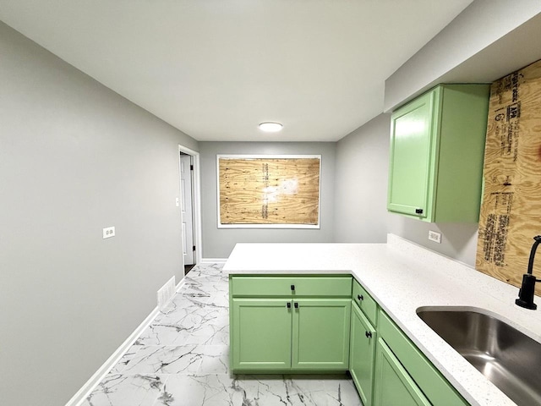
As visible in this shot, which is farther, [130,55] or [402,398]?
[130,55]

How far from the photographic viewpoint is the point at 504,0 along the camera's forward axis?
849 millimetres

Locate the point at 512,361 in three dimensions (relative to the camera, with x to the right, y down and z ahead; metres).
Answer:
(1.10, 0.72, 0.98)

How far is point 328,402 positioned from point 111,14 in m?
2.66

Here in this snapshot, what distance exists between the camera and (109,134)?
1840 mm

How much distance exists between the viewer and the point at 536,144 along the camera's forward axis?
3.44 feet

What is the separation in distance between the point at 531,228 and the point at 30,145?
2696mm

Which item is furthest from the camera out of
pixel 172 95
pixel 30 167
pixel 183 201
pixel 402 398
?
pixel 183 201

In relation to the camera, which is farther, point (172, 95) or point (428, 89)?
point (172, 95)

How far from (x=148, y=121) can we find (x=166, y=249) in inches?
63.3

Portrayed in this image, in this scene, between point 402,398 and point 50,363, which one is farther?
point 50,363

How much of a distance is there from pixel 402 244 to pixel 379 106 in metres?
1.43

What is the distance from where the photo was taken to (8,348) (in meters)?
1.12

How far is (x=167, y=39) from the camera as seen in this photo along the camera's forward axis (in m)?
1.23

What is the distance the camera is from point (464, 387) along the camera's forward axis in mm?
672

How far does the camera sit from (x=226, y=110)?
2379 mm

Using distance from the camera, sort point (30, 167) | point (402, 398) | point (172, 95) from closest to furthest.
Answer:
point (402, 398) → point (30, 167) → point (172, 95)

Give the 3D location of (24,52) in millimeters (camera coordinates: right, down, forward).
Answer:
(-1357, -829, 1195)

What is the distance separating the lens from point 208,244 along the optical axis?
4.27m

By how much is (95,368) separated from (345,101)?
123 inches

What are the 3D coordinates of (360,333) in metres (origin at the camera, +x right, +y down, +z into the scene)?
(0.61, 0.89, 1.47)

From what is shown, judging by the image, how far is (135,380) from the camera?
1714 mm

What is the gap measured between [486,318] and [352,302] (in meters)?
0.73
